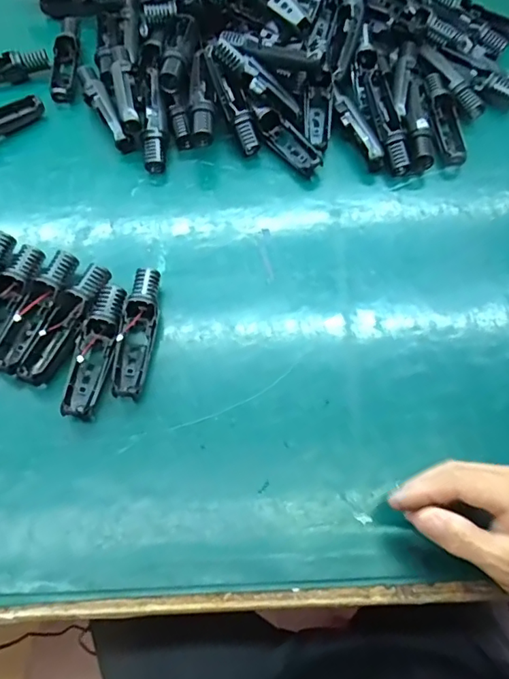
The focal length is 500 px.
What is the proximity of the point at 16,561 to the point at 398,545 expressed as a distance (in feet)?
0.97

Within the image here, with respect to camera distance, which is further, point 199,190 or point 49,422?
point 199,190

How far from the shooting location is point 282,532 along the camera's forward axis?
1.286 feet

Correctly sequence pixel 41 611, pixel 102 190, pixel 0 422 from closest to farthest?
pixel 41 611 < pixel 0 422 < pixel 102 190

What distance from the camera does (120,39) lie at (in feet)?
1.96

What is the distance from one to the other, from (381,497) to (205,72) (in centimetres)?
47.6

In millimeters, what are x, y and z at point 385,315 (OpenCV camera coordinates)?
(126, -23, 482)

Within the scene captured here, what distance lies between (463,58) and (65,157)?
19.15 inches

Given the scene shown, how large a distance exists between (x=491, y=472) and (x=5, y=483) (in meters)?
0.37

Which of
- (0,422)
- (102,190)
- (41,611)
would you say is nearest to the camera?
(41,611)

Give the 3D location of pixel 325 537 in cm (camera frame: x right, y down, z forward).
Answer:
(5.6, 15.5, 39.1)

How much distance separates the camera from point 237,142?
1.846 feet

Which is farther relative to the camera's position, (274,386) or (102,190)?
(102,190)

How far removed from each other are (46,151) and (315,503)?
480mm

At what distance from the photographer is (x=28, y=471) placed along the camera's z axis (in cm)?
41.1

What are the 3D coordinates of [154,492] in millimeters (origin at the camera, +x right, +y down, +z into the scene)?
(-82, 125, 408)

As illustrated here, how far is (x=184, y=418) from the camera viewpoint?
434 millimetres

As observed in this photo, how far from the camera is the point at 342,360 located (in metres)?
0.46

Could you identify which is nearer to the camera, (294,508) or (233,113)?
(294,508)

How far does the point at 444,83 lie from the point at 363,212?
19.8 centimetres

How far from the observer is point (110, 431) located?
0.43m

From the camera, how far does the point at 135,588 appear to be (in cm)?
37.5

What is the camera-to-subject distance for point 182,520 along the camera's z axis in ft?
1.31
